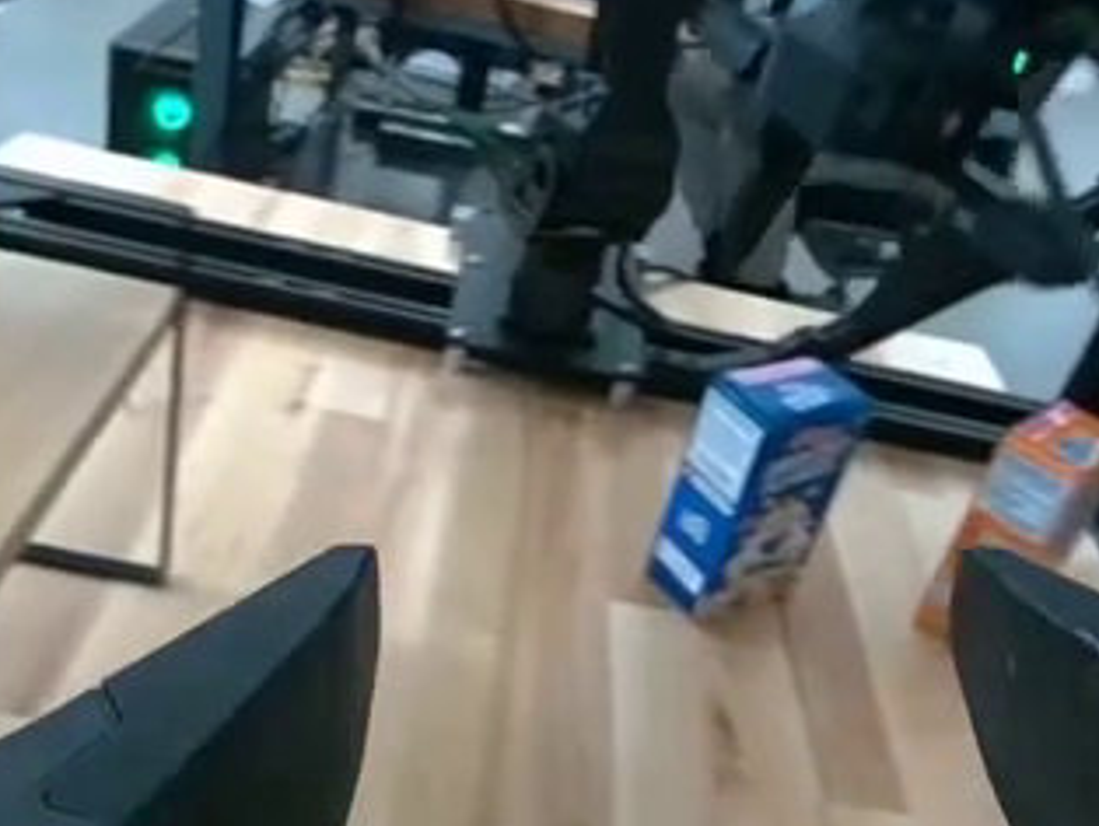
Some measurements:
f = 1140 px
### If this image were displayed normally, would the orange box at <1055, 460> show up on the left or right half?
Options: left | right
right

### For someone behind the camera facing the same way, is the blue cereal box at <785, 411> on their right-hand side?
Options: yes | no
yes

